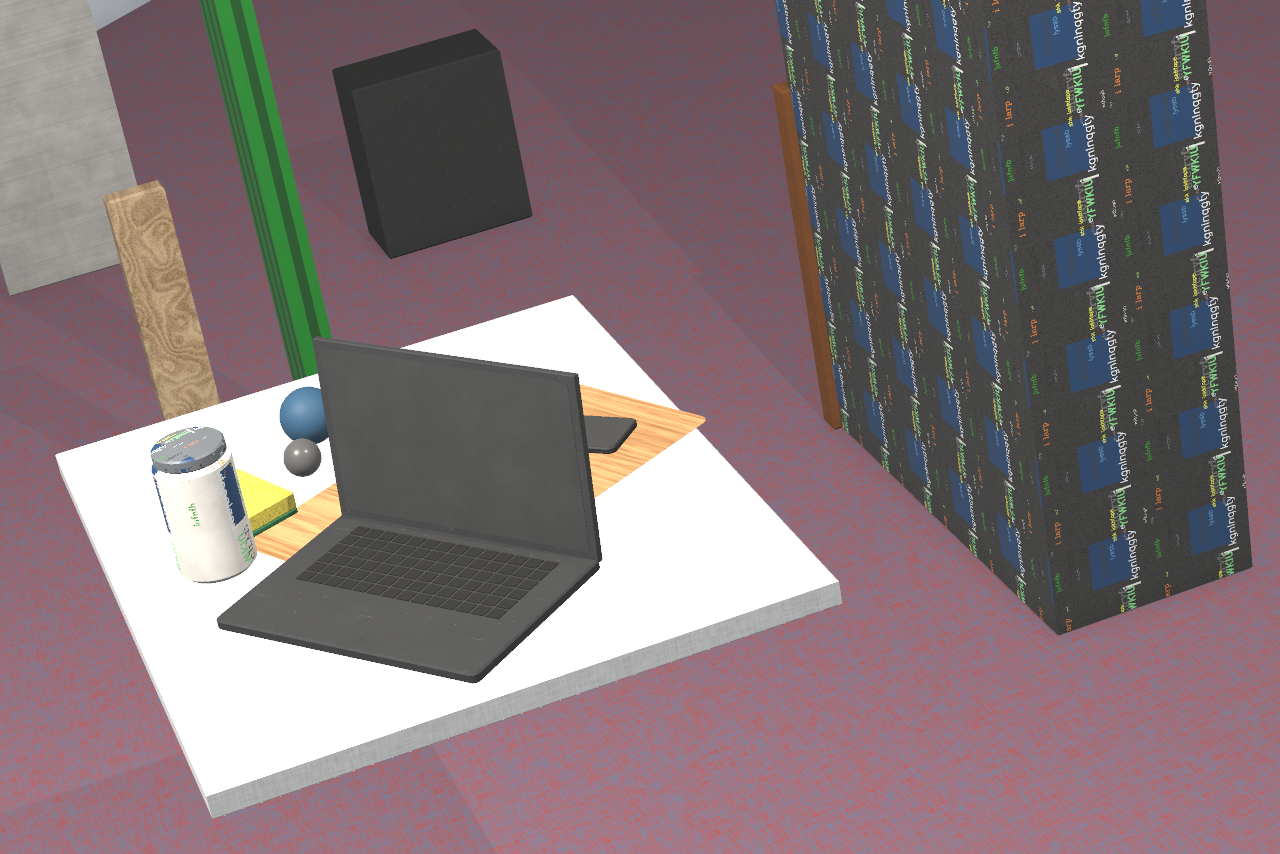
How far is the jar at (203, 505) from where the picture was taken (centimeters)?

Estimated at 313 cm.

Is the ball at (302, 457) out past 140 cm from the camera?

Yes.

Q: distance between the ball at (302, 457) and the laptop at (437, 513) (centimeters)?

About 24 cm.

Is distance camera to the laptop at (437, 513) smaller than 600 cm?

Yes.

